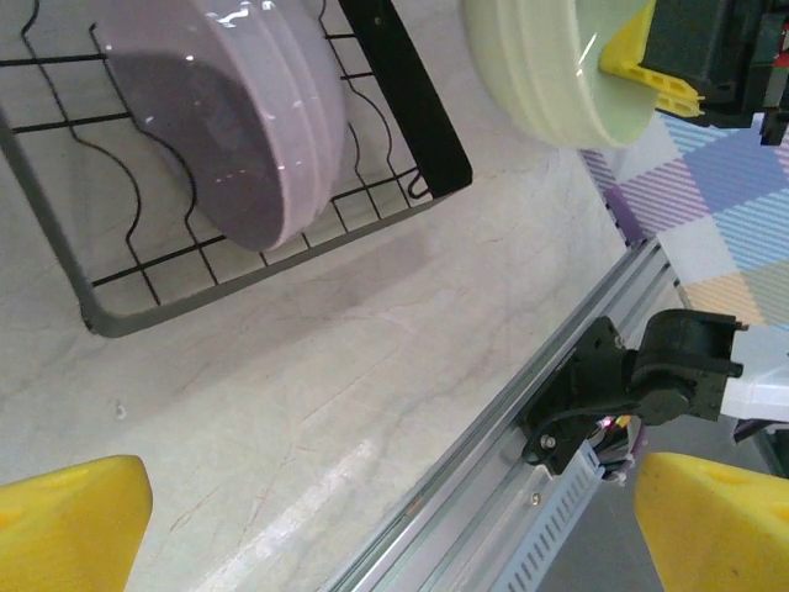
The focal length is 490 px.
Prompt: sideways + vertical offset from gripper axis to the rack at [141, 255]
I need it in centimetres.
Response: Left by 15.2 centimetres; down by 3.4 centimetres.

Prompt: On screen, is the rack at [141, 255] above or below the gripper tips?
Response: Above.

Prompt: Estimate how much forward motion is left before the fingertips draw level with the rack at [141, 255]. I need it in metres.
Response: 0.210 metres.

